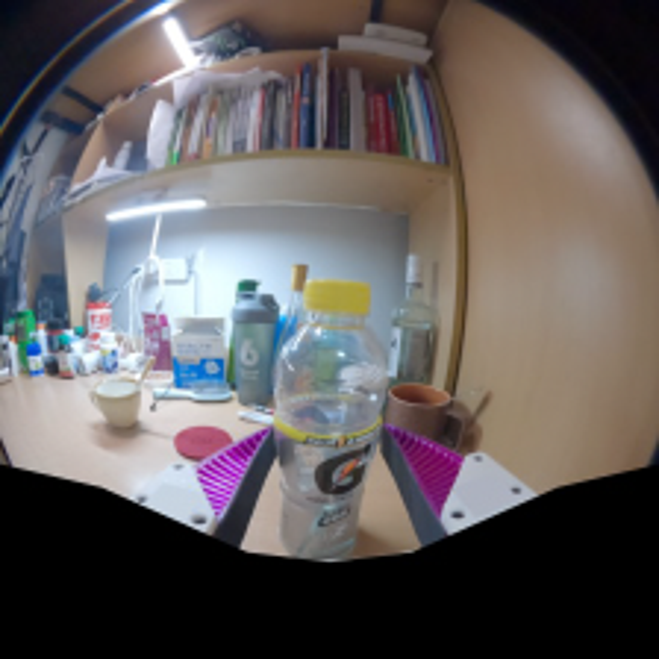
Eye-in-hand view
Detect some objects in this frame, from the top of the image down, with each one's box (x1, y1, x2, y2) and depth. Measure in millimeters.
- book: [365, 85, 380, 153]; 399 mm
- book: [374, 91, 391, 153]; 388 mm
- clear glass bottle: [388, 253, 435, 385]; 452 mm
- gray shaker bottle: [232, 291, 279, 406]; 462 mm
- brown ceramic mug: [385, 382, 453, 444]; 333 mm
- red round coaster: [174, 427, 232, 459]; 317 mm

